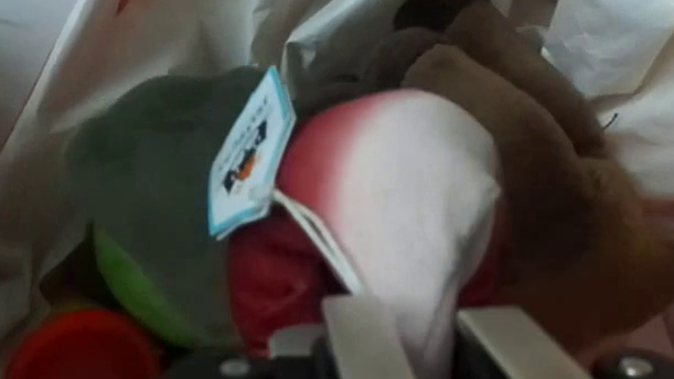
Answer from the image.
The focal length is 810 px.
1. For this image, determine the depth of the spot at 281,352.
The depth is 0.131 metres.
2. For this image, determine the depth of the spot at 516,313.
The depth is 0.146 metres.
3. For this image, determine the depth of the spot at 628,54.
The depth is 0.256 metres.
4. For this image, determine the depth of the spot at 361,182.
The depth is 0.153 metres.
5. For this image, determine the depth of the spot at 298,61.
The depth is 0.262 metres.
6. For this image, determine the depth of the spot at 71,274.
The depth is 0.274 metres.
